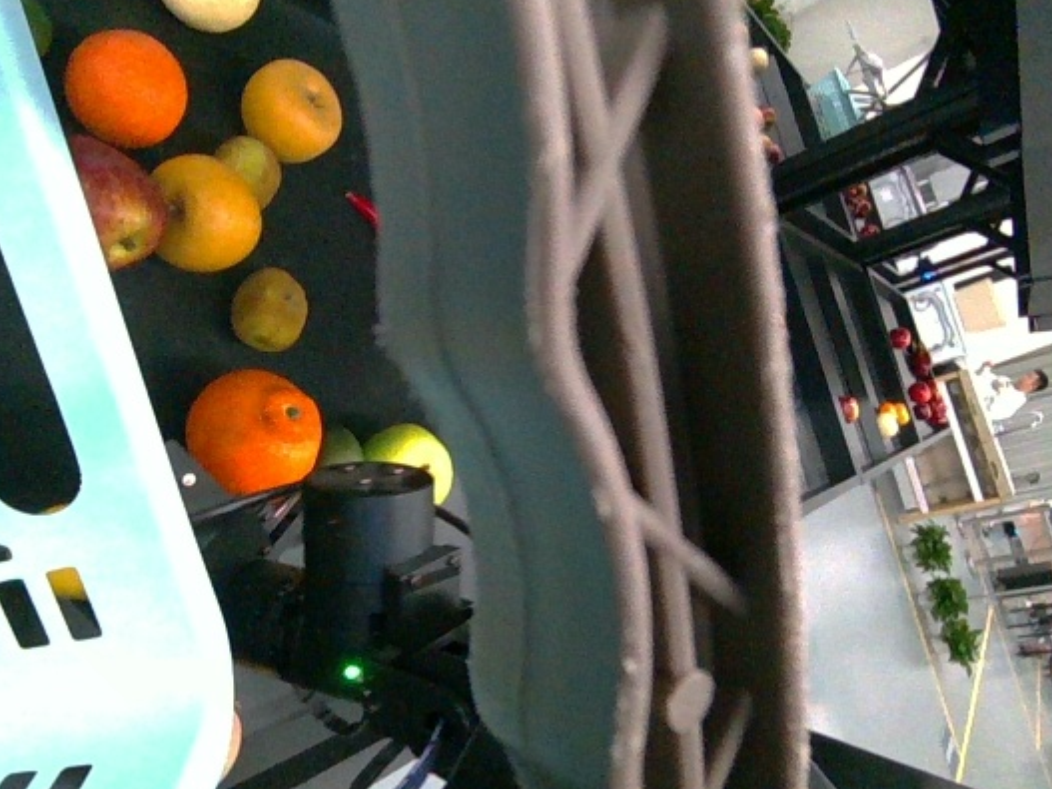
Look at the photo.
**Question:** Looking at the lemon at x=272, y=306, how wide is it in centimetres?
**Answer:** 5.3 cm

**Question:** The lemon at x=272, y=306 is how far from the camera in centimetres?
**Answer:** 59.0 cm

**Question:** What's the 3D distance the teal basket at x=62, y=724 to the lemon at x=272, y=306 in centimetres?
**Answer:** 40.3 cm

